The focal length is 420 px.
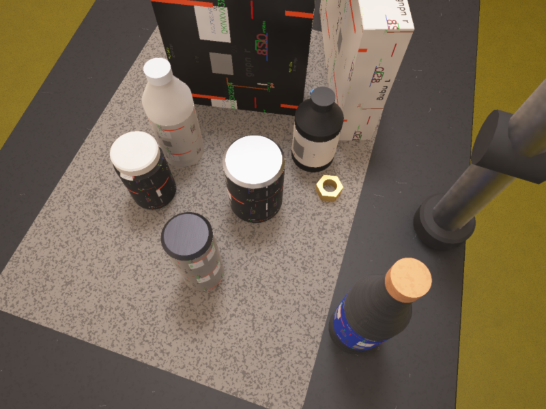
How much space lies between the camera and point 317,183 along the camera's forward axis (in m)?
0.584

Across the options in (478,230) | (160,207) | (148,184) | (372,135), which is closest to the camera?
(148,184)

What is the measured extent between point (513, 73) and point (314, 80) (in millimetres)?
1392

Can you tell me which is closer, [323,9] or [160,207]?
[160,207]

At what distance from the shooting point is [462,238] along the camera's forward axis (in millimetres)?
534

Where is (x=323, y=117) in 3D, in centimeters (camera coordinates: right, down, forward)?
(6.2, -10.7, 51.8)

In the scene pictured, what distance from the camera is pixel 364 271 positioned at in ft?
1.800

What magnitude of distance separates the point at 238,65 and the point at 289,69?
0.069 meters

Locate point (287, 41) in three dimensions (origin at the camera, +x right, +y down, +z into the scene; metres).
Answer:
(0.018, -0.203, 0.522)

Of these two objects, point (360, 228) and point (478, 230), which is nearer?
point (360, 228)

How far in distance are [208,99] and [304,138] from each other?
19.0cm

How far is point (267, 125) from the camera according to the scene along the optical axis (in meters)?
0.646

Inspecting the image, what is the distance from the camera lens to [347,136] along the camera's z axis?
0.626 metres

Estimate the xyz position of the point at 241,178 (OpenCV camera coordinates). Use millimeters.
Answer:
(-36, -29, 479)

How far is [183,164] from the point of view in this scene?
60.7cm

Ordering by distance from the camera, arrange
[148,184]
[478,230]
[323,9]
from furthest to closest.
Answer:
[478,230], [323,9], [148,184]

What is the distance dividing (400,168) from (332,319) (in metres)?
0.255

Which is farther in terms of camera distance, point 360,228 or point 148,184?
point 360,228

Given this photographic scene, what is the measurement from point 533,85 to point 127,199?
1708 millimetres

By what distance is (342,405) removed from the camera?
0.480 meters

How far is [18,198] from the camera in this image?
0.588 metres

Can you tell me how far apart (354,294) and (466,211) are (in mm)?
193

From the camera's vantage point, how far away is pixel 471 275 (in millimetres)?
1328
